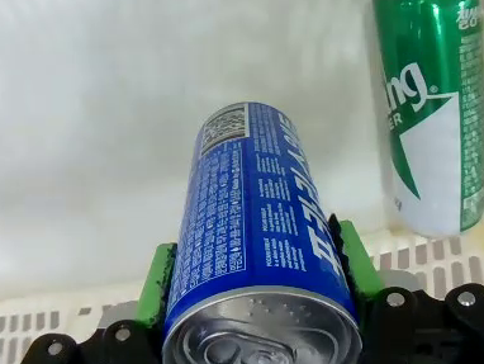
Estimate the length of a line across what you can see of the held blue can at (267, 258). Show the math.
Actual size ≈ 4.6 cm
Opposite edges: (175, 258), (340, 258)
Size in the image = 340 - 175 = 165 px
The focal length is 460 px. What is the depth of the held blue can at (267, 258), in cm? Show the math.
Depth = focal length × actual size / size in the image = 460 × 4.6 / 165 = 12.8 cm
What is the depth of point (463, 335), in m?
0.092
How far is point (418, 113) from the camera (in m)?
0.204
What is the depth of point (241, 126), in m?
0.187
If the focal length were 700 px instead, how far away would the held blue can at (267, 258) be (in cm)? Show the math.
Depth = focal length × actual size / size in the image = 700 × 4.6 / 165 = 19.5 cm
